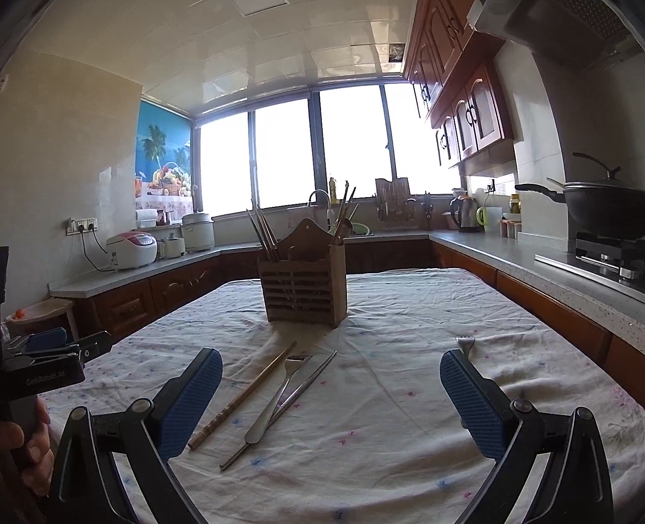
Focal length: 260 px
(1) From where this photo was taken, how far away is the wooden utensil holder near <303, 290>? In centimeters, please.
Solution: I'd say 45.0 centimeters.
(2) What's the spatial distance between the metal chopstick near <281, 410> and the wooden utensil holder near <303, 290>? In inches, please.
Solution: Roughly 9.5 inches.
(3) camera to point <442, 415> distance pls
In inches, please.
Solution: That's 7.5 inches.
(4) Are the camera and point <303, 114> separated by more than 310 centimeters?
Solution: No
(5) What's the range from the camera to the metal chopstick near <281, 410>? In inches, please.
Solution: About 9.0 inches from the camera.
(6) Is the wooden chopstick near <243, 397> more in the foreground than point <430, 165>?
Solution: Yes
